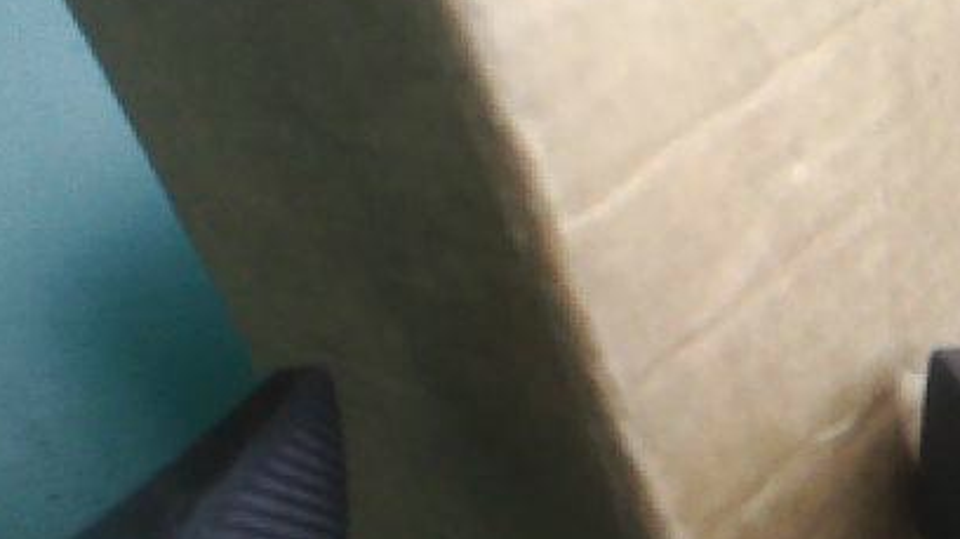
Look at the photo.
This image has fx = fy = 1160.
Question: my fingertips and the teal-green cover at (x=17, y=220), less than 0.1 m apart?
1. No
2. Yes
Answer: 1. No

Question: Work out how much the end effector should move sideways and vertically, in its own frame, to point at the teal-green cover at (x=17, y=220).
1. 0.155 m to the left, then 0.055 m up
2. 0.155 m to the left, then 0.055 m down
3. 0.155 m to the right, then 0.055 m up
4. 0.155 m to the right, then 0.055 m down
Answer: 2. 0.155 m to the left, then 0.055 m down

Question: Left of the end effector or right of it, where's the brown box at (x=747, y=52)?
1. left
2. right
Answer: 2. right

